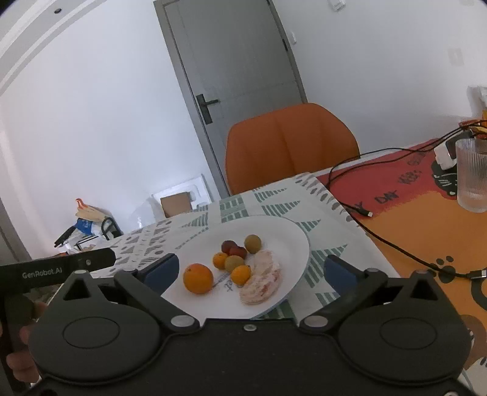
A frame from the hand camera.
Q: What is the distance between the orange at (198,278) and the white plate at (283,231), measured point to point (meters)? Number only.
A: 0.129
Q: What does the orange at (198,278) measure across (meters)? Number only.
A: 0.040
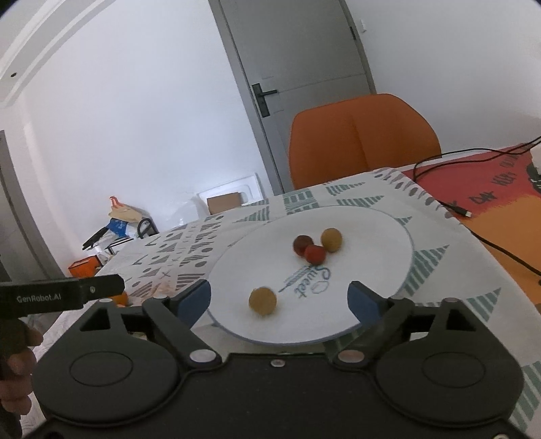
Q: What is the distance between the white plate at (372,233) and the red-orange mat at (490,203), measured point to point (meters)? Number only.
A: 0.210
